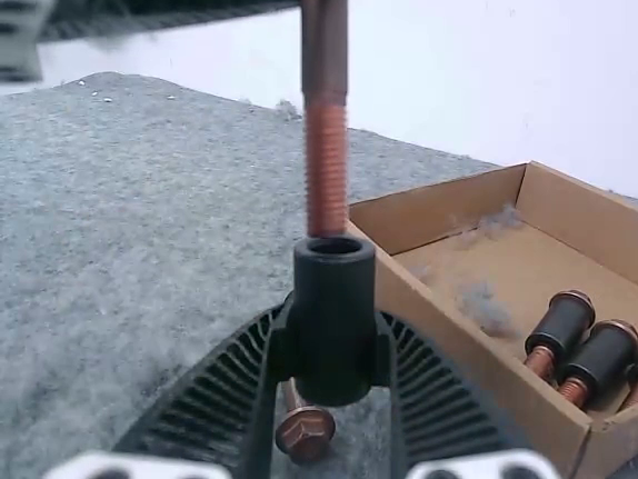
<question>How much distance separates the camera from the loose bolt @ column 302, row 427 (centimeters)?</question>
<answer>17.1 centimetres</answer>
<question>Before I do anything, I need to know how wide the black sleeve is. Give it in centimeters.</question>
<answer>2.0 centimetres</answer>
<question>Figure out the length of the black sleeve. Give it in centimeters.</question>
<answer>3.8 centimetres</answer>
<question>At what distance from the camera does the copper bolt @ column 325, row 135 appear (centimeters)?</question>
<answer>10.5 centimetres</answer>
